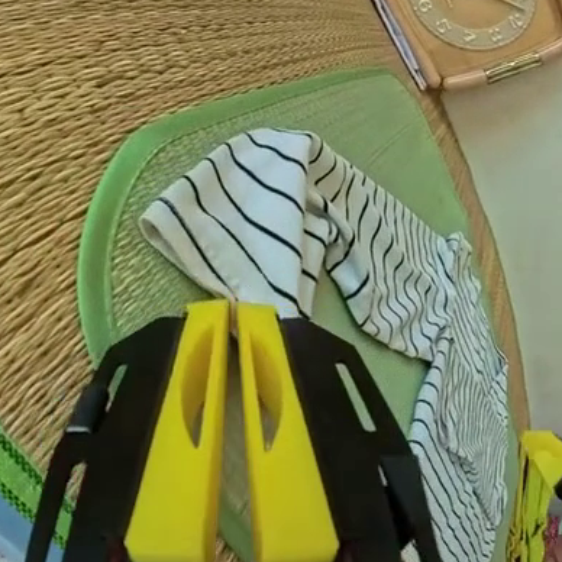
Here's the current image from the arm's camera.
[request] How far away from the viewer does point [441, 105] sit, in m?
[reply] It's 0.886 m away.
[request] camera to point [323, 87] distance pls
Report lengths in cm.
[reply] That's 39.8 cm.
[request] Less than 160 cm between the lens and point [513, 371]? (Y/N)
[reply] Y
